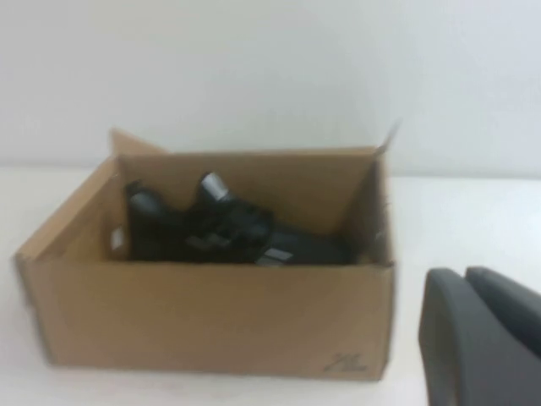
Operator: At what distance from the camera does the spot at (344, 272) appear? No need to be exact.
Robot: 38 cm
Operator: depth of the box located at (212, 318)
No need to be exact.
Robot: 42 cm
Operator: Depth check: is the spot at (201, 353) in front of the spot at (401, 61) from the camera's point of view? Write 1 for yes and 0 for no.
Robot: 1
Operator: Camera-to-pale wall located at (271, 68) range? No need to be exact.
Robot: 74 cm
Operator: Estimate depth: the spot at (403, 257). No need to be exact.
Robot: 61 cm
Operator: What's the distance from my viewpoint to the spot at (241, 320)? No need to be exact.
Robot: 42 cm
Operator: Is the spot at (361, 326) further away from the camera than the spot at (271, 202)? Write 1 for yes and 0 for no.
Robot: 0
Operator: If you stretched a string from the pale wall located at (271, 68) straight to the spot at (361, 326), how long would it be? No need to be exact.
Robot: 45 cm
